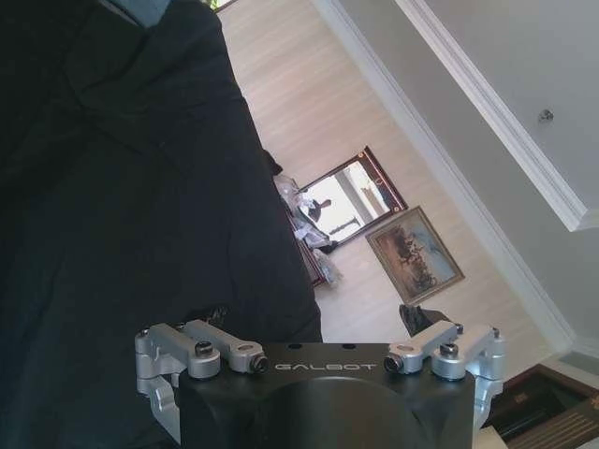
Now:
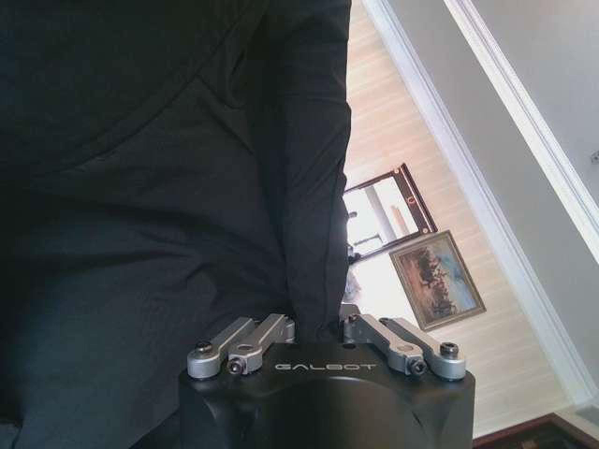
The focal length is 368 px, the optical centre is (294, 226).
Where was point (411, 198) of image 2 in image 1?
[378, 180]
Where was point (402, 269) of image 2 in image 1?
[380, 250]
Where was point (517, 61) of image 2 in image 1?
[458, 33]
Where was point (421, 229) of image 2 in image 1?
[393, 208]
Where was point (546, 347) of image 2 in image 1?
[524, 303]
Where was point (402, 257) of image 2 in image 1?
[379, 238]
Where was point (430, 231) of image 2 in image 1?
[402, 209]
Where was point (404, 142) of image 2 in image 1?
[365, 126]
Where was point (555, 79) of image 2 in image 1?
[495, 46]
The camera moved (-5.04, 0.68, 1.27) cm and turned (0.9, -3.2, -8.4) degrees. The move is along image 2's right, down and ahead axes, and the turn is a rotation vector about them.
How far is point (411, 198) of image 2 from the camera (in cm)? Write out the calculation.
In image 1: (378, 180)
Lens distortion: small
With the camera's turn undone = (378, 180) rotated by (-0.9, 3.2, 8.4) degrees = (405, 200)
Disparity in x = 405 - 411 = -6 px, too small to triangulate
Estimated depth ≈ 361.7 cm
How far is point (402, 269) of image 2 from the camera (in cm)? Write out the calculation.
In image 1: (380, 250)
Lens distortion: small
With the camera's turn undone = (380, 250) rotated by (-0.9, 3.2, 8.4) degrees = (397, 270)
Disparity in x = 397 - 402 = -5 px, too small to triangulate
Estimated depth ≈ 356.0 cm
